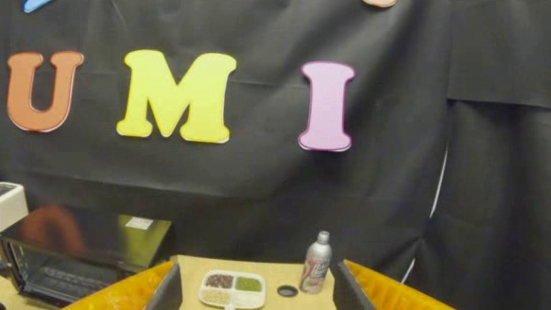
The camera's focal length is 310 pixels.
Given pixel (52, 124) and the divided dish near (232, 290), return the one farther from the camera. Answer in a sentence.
Seen from the camera, of pixel (52, 124) and the divided dish near (232, 290) the further one is pixel (52, 124).
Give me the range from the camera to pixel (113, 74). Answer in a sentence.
The camera sees pixel (113, 74) at a depth of 781 millimeters.
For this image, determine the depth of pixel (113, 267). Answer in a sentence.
Seen from the camera, pixel (113, 267) lies at a depth of 416 millimeters.
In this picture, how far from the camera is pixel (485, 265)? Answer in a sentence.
Measured from the camera, pixel (485, 265) is 592 millimeters away.
